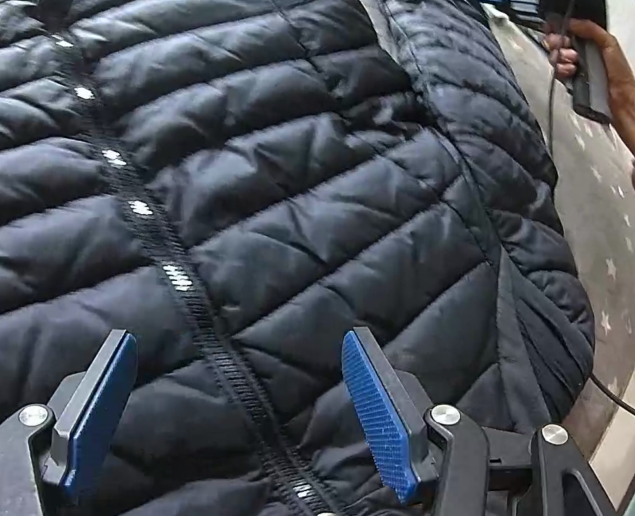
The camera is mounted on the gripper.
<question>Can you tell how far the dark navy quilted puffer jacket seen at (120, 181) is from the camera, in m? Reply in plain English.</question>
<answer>Along the camera's viewing axis, the dark navy quilted puffer jacket seen at (120, 181) is 0.185 m out.</answer>
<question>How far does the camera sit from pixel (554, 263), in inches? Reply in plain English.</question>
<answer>Relative to the camera, pixel (554, 263) sits at a depth of 9.3 in.</answer>
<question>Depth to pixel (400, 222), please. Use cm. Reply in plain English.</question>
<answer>From the viewpoint of this photo, pixel (400, 222) is 21.7 cm away.</answer>
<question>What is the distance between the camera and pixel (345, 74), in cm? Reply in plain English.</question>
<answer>Pixel (345, 74) has a depth from the camera of 25.7 cm.</answer>
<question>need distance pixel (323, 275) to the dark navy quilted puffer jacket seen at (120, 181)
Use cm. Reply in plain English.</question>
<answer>The real-world distance between pixel (323, 275) and the dark navy quilted puffer jacket seen at (120, 181) is approximately 11.3 cm.</answer>
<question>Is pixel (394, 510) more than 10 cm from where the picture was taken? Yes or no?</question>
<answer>Yes.</answer>
